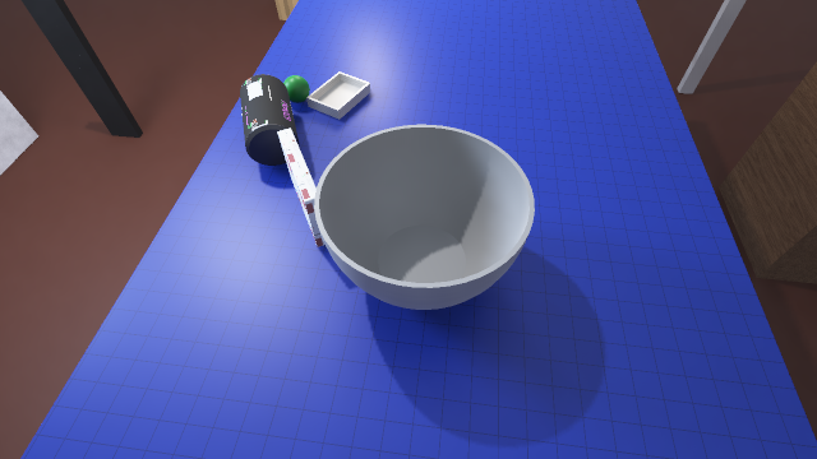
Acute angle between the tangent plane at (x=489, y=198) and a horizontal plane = 67 degrees
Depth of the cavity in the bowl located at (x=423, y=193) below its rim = 11 centimeters
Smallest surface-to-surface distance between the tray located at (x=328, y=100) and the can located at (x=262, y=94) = 3 centimeters
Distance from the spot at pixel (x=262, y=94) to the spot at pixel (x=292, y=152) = 14 centimeters
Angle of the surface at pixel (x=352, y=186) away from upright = 18 degrees
